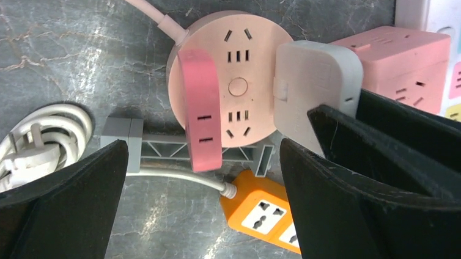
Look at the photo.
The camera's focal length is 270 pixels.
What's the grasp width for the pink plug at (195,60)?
about 17 mm
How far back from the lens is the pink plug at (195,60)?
about 132 mm
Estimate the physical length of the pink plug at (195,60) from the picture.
about 66 mm
